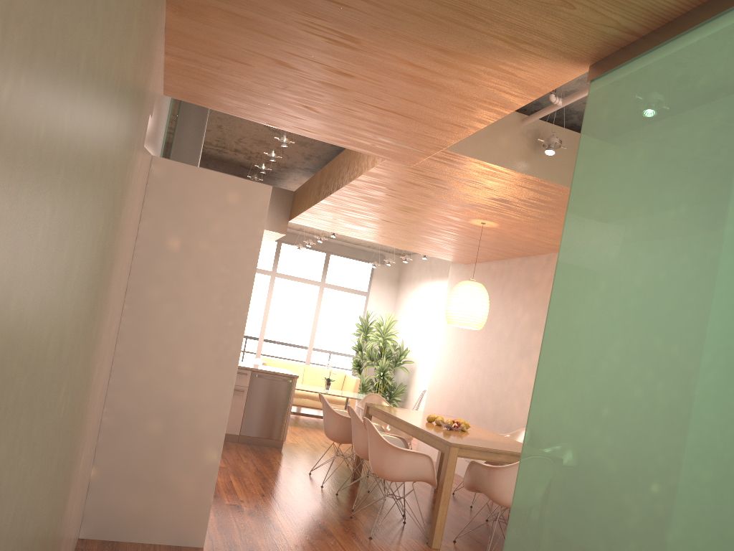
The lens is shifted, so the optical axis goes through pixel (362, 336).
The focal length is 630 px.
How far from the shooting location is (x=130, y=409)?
3.74m

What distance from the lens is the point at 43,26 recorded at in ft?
2.47

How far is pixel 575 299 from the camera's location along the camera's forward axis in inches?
88.1

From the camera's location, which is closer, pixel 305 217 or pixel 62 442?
pixel 62 442

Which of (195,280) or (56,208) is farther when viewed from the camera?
(195,280)

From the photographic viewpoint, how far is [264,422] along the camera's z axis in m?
7.51

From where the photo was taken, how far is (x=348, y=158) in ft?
19.1

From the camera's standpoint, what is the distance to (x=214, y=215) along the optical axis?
3.83 m

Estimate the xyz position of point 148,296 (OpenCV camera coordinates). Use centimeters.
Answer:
(-126, -24, 374)

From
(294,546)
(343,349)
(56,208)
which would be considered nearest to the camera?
(56,208)

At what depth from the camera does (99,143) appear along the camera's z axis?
1414 mm

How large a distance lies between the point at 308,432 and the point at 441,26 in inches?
293

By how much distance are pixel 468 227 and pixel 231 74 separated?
3743mm

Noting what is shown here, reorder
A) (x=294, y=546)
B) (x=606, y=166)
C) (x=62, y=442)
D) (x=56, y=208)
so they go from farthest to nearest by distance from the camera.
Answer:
(x=294, y=546) > (x=606, y=166) > (x=62, y=442) > (x=56, y=208)

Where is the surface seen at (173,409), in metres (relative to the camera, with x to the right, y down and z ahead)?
(-1.14, 0.43, 3.81)

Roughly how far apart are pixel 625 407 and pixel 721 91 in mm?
940

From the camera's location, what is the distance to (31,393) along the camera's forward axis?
1.16m

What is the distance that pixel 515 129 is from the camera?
4.37 meters

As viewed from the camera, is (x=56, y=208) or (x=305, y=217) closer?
(x=56, y=208)

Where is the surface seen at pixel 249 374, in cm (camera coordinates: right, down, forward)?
(-132, 44, 743)

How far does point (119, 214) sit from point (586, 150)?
1718mm

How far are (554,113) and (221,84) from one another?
2661mm

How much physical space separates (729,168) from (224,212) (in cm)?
283
